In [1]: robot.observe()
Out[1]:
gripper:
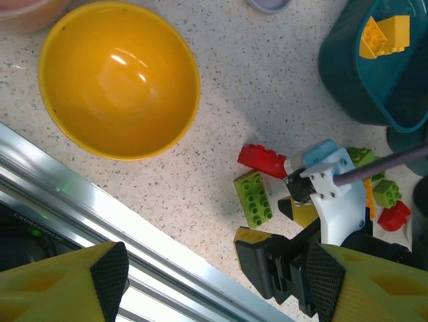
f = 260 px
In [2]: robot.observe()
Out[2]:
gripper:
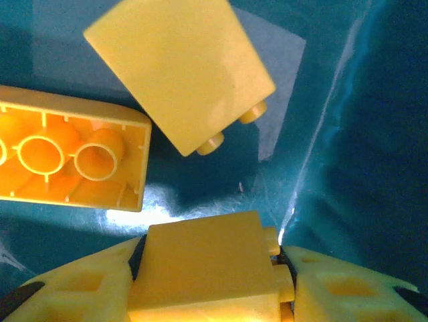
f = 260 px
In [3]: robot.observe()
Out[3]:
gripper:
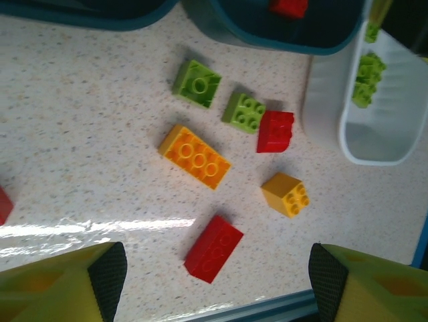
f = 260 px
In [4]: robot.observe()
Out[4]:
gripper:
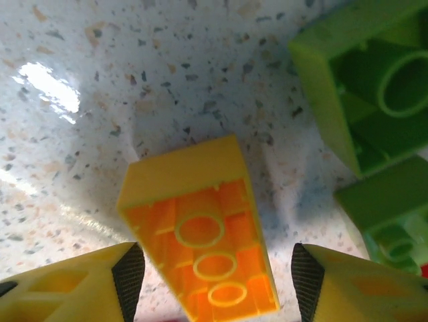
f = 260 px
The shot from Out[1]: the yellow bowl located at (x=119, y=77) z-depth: 9.0 inches
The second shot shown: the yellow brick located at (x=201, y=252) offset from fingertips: 0.2 inches left, 0.5 inches up and 0.4 inches back
